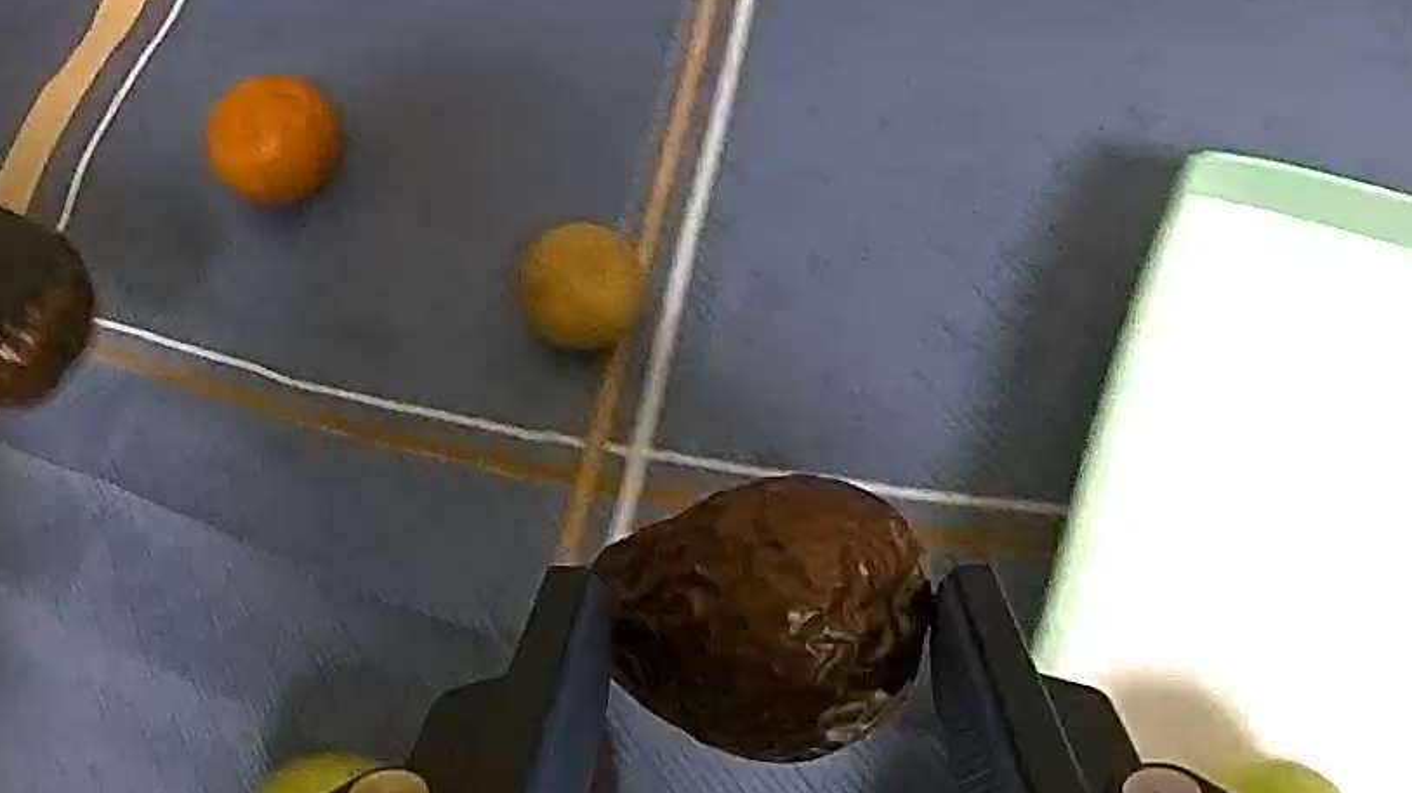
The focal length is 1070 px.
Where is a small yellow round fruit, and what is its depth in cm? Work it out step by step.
Position in the image: (575, 278)
Edge pixels: (580, 222), (580, 349)
Size in pixels = 349 - 222 = 127 px
Physical size: about 2.6 cm
Depth = focal length * physical size / size in pixels = 1070 * 2.6 / 127 = 21.9 cm
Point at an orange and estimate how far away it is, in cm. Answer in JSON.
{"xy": [277, 129], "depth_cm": 23.8}
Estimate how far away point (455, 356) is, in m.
0.228
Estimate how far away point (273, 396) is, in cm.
23.2
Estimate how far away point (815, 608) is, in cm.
11.1
